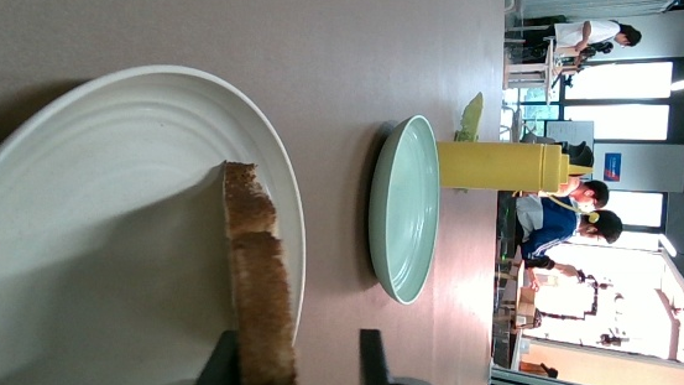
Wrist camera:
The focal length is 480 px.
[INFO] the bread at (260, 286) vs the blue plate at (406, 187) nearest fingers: the bread
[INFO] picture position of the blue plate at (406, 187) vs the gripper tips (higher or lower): higher
